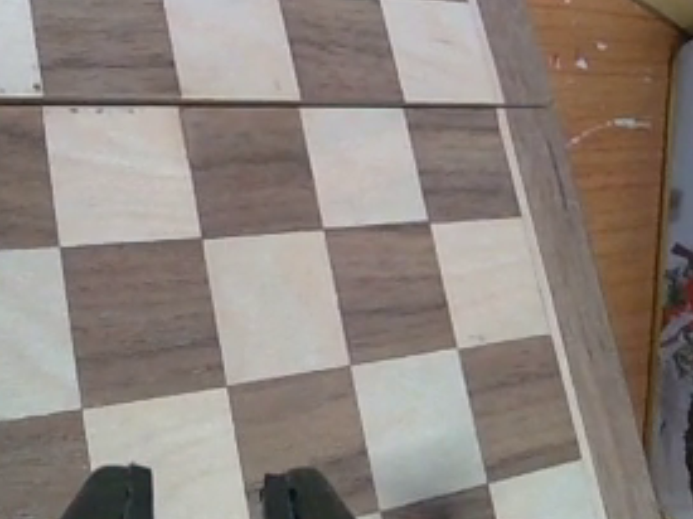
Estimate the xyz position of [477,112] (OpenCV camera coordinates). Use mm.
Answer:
(32, -38, 255)

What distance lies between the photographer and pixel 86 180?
0.186 m

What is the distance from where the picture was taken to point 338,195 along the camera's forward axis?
22.3 cm

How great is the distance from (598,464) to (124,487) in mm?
184

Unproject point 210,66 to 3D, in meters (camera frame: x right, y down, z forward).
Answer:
(-0.029, -0.042, 0.209)

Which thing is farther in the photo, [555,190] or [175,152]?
[555,190]

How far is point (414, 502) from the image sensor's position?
8.51 inches

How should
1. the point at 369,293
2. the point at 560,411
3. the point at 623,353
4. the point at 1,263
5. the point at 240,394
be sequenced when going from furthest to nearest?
the point at 623,353, the point at 560,411, the point at 369,293, the point at 240,394, the point at 1,263

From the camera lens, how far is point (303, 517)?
8.3cm

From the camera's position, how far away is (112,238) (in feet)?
0.613

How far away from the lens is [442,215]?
240 mm

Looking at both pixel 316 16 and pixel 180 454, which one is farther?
pixel 316 16

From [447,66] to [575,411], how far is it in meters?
0.090

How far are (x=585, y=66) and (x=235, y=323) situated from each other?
0.589 feet

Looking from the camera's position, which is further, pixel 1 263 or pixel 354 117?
pixel 354 117

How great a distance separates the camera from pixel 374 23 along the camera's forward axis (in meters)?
0.242

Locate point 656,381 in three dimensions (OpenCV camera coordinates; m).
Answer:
(0.089, 0.035, 0.307)

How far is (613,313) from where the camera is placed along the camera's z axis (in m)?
0.307

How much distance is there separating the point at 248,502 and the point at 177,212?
5.8 cm

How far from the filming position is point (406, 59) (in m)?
0.245

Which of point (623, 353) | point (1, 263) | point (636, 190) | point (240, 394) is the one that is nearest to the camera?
point (1, 263)

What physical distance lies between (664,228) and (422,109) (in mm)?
121

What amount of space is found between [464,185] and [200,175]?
74 mm
